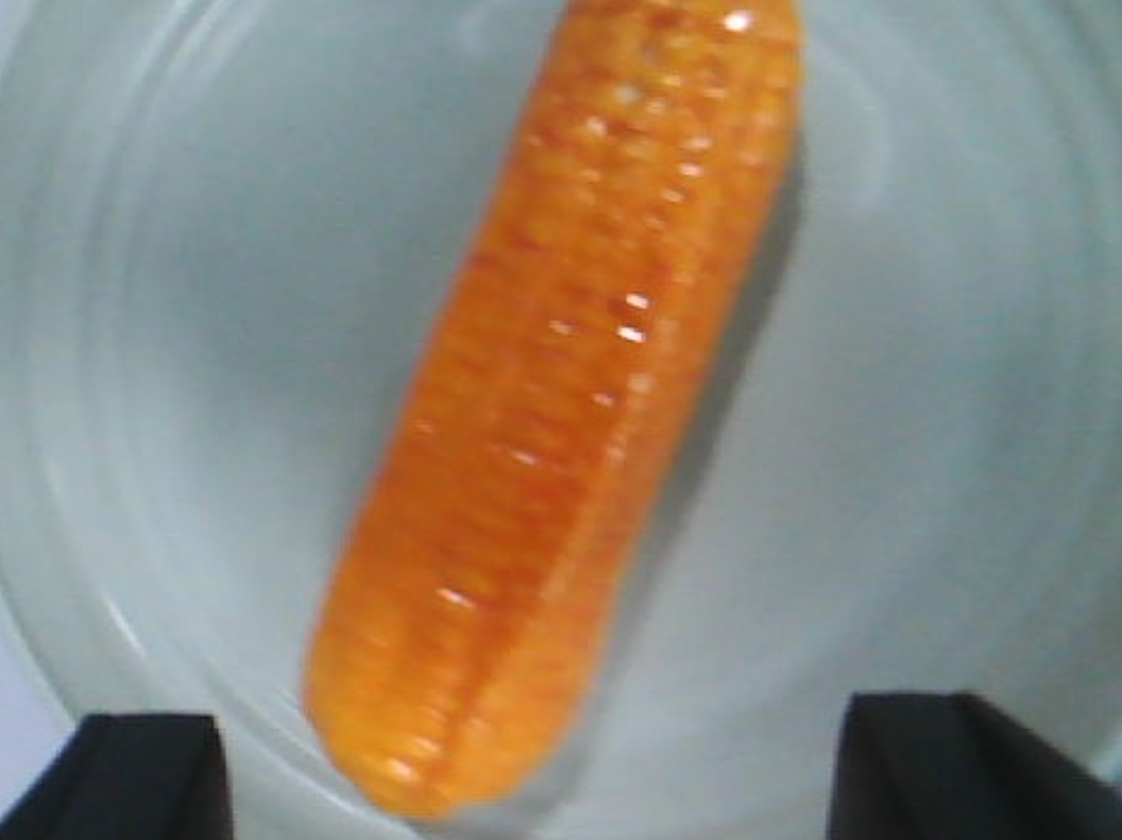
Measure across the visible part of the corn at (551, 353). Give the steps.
Physical size ≈ 3.8 cm
Opposite edges: (443, 311), (696, 409)
Size in the image = √((696 − 443)² + (409 − 311)²) = 271 px
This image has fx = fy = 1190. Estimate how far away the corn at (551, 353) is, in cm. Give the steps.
Depth = focal length × physical size ÷ size in the image = 1190 × 3.8 ÷ 271 = 16.7 cm
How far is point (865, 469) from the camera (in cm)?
18.5
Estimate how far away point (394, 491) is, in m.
0.164
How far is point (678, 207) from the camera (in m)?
0.153
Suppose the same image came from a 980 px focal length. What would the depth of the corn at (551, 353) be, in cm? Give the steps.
Depth = focal length × physical size ÷ size in the image = 980 × 3.8 ÷ 271 = 13.7 cm
